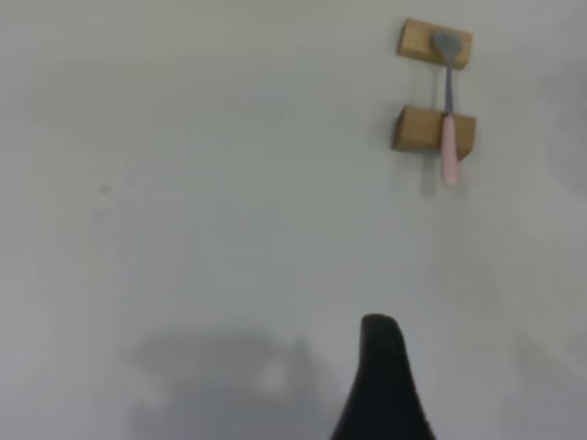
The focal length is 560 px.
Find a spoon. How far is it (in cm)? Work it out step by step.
Pixel: (449, 45)
Edge pixels: (446, 32), (457, 181)
Apparent size = √((457 − 446)² + (181 − 32)²) = 149 px
Real size ≈ 13.0 cm
Depth = focal length × real size ÷ apparent size = 560 × 13.0 ÷ 149 = 48.9 cm
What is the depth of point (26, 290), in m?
0.44
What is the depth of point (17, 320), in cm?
43.2
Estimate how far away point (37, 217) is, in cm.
45.0
